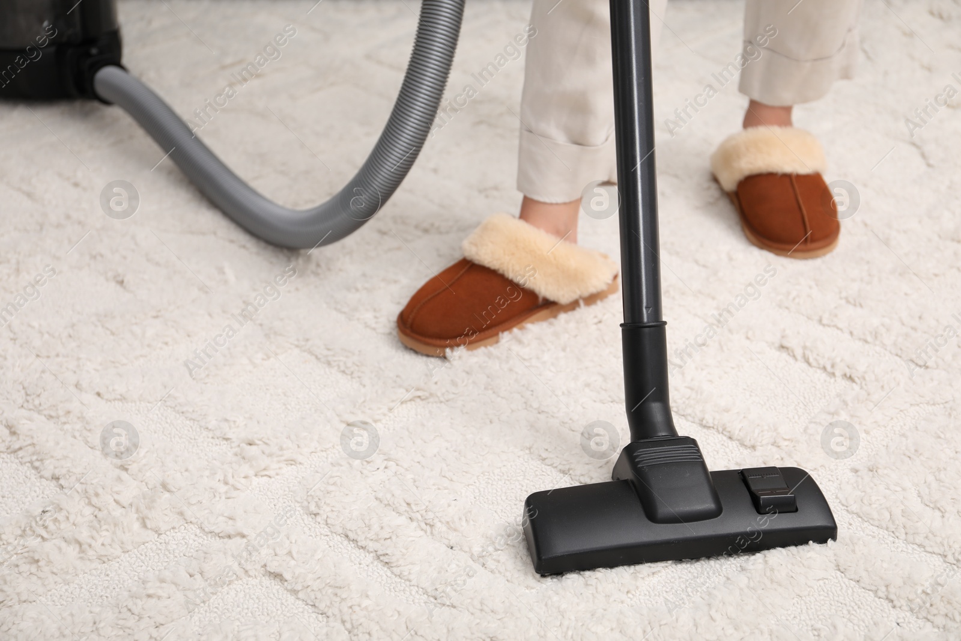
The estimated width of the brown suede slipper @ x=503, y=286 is 11 cm.
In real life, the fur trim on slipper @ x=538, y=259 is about 15 cm long.
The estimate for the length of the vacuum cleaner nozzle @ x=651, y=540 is 25 cm.
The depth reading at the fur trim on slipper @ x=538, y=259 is 120 cm.
